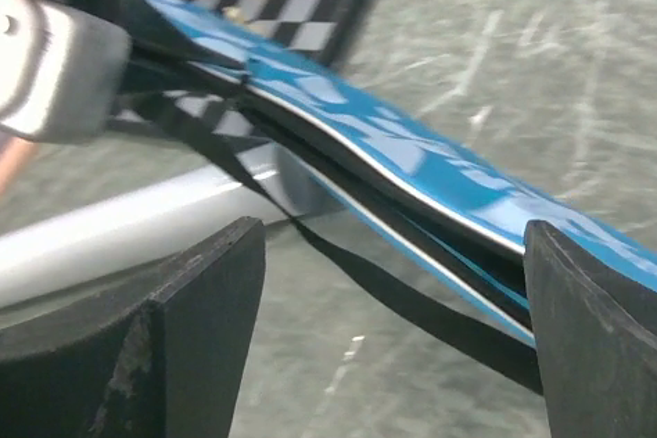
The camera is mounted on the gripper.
- Robot, how far are your fingertips from the black strap at x=394, y=298 in m? Round it. Tell me briefly.
- Close to 0.31 m.
